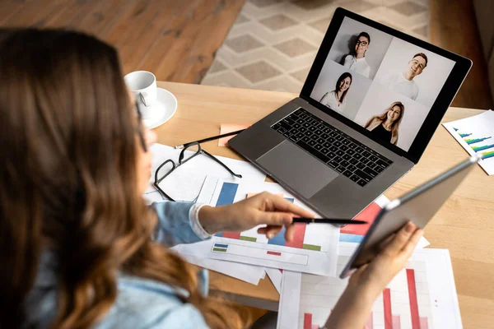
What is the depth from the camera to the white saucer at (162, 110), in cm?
110.3
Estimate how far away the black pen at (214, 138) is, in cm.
102.5
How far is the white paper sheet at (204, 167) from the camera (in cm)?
95.6
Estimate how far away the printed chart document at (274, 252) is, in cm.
80.5
